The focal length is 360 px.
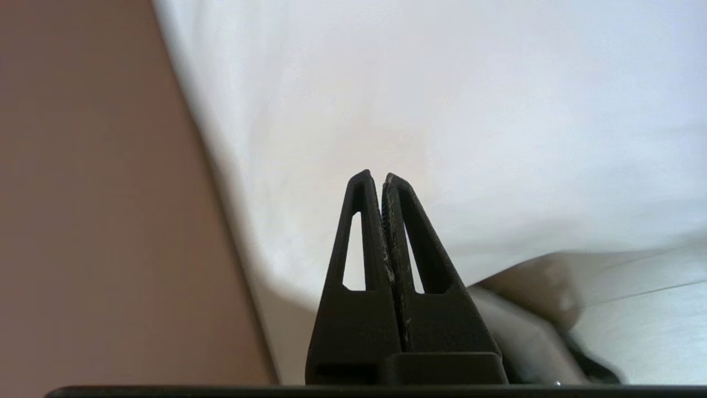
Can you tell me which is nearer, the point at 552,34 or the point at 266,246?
the point at 552,34

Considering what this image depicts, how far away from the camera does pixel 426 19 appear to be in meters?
0.314

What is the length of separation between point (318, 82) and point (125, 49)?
125.3 cm

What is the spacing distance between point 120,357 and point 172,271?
10.57 inches

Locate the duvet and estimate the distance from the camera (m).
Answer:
(442, 99), 0.311 m

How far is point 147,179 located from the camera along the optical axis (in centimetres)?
113.9

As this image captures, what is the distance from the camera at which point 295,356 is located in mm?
1251

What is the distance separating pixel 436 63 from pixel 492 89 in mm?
54

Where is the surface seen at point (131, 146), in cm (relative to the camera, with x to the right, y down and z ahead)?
(-71.3, -17.5, 113.7)

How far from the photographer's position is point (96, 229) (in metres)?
0.965

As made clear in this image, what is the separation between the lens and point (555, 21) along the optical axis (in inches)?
11.17

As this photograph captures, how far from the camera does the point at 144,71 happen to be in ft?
4.222

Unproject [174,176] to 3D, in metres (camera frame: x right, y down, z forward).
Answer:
(-0.620, -0.085, 1.228)

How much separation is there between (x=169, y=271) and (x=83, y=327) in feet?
0.862

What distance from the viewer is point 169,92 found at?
1341 mm

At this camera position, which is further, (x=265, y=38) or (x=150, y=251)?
(x=150, y=251)

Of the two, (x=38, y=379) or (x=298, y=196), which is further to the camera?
(x=38, y=379)

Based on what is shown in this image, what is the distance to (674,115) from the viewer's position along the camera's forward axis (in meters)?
0.268
